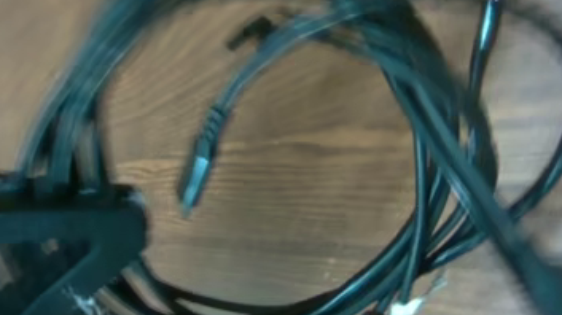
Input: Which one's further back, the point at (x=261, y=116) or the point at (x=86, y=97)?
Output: The point at (x=261, y=116).
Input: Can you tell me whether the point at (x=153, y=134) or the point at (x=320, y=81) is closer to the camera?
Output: The point at (x=320, y=81).
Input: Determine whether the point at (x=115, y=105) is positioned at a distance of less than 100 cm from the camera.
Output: Yes.
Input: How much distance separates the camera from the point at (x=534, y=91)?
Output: 25.4 cm.
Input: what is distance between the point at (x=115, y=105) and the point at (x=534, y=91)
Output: 38.4 cm.
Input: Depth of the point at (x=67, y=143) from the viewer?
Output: 13.5 cm.
